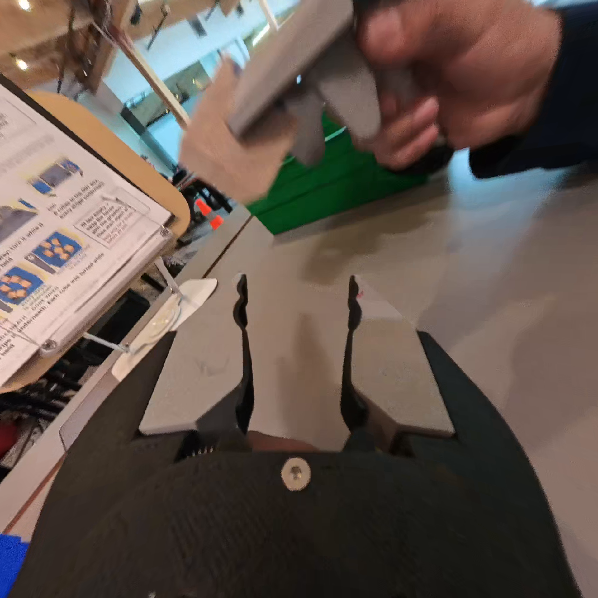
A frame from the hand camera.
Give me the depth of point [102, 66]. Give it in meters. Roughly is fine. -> 4.79 meters.
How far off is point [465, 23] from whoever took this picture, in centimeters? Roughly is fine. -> Roughly 12 centimeters.
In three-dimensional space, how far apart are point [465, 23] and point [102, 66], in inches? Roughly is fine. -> The distance is about 292 inches.
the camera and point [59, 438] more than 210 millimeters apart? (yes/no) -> Yes.
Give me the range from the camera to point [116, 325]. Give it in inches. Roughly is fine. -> About 67 inches from the camera.
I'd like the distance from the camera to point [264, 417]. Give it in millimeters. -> I'd say 218 millimeters.
